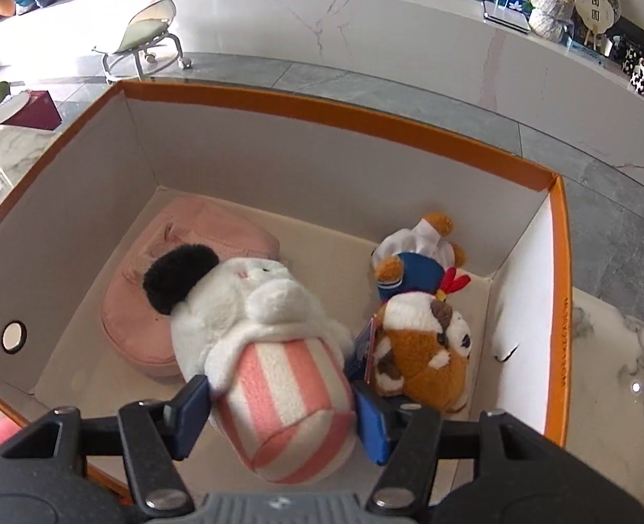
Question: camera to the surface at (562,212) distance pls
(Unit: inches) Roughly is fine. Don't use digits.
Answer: Seven inches.

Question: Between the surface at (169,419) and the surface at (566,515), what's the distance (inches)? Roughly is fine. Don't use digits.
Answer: Four inches.

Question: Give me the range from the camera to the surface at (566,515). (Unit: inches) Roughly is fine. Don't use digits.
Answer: Two inches.

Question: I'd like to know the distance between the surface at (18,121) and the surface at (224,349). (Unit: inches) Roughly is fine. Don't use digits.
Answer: Thirty-two inches.

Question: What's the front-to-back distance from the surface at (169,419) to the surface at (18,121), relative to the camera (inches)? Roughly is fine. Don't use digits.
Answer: Nineteen inches.

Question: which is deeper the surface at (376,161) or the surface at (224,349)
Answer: The surface at (376,161).

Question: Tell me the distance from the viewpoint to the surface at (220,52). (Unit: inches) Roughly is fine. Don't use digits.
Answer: Fifty inches.

